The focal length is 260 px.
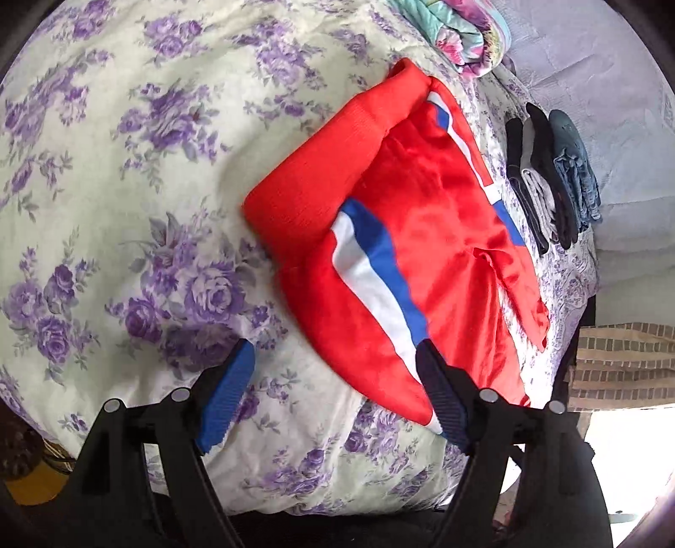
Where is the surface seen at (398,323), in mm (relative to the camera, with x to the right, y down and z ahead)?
(39, 28, 152)

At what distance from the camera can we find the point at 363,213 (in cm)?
13.0

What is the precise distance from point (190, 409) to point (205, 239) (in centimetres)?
7.0

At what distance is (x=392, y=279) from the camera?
144mm

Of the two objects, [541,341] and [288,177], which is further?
[541,341]

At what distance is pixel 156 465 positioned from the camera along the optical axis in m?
0.075

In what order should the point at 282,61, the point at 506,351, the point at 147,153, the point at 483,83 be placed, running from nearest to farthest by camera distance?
the point at 147,153 → the point at 282,61 → the point at 506,351 → the point at 483,83

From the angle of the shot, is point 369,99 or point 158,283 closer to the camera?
point 158,283

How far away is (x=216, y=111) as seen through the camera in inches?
3.94

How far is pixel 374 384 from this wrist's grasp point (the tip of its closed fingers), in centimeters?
3.9

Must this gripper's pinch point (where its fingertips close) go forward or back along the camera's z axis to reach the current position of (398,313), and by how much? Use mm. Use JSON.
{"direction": "forward", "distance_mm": 21}

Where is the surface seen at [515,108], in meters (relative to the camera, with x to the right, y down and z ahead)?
(0.470, -0.437, 0.438)

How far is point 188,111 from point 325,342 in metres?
0.133

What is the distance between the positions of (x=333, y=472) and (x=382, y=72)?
1.060 feet

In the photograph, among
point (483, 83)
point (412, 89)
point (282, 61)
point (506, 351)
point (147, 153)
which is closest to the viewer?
point (147, 153)

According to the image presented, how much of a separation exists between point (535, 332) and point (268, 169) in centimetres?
52.8

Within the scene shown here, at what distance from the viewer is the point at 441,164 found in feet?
0.570

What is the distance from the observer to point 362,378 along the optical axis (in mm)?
137

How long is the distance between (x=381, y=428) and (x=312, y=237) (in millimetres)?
148

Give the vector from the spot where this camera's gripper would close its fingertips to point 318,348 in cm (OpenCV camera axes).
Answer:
(-0.8, 0.0, -0.6)

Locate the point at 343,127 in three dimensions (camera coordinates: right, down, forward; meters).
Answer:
(0.005, -0.082, 0.125)

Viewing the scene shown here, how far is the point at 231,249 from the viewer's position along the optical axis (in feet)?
0.357

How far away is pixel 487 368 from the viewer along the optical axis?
0.853 ft

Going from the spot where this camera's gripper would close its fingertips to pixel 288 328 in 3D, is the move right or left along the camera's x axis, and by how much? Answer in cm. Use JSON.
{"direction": "left", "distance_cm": 2.1}

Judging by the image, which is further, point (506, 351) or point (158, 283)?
point (506, 351)

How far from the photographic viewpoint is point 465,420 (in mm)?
63

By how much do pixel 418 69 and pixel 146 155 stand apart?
22.2 cm
